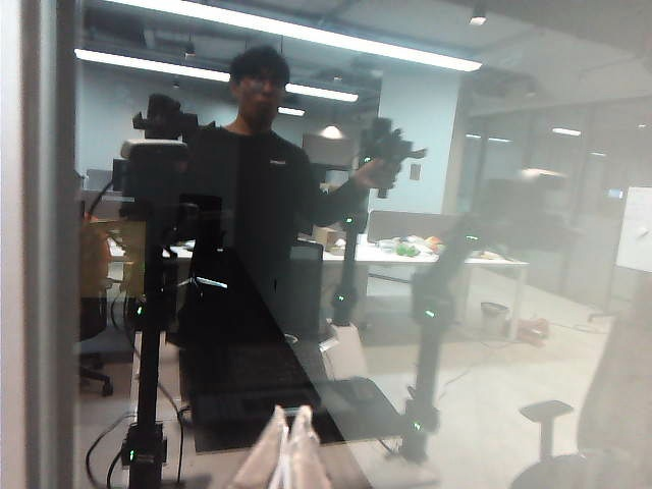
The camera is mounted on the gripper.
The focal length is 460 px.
pixel (219, 472) depth from viewpoint (centimeters):
102.5
pixel (137, 447) distance from pixel (142, 465) (centimeters):
3.9
depth of pixel (142, 465) (centimeters):
90.5
pixel (215, 452) distance from lens (centimeters):
108.7
camera-to-pixel (137, 447) distance (centimeters):
89.5
depth at pixel (198, 470) (centimeters):
102.5
measured distance pixel (198, 470) to pixel (141, 439) (centimeters):
18.7
pixel (195, 469) depth from viewpoint (centimeters):
102.7
